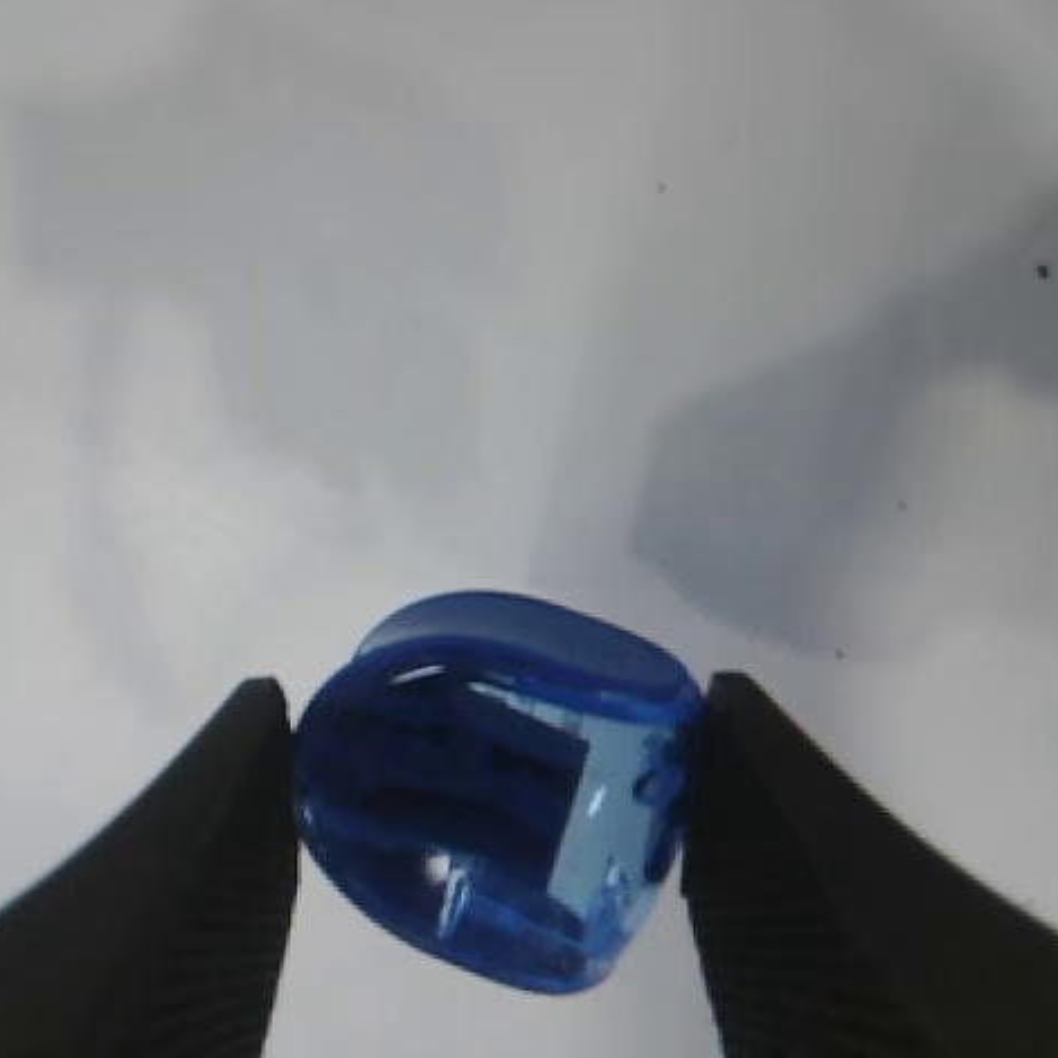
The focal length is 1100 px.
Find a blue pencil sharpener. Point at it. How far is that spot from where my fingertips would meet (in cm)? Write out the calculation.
Where the fingertips would meet: pixel (486, 706), depth ≈ 12.1 cm
Blue pencil sharpener: pixel (489, 770), depth ≈ 10.7 cm
Forward = object depth - fingertip depth = 10.7 - 12.1 = -1.4 cm
Right of the fingertips ≈ 0.0 cm
Down from the fingertips ≈ 0.3 cm
Total distance = √(forward² + right² + down²) = √((-1.4)² + 0.0² + 0.3²) = 1.4 cm
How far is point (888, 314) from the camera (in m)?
0.149
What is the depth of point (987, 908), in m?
0.075
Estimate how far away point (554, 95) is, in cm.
15.2
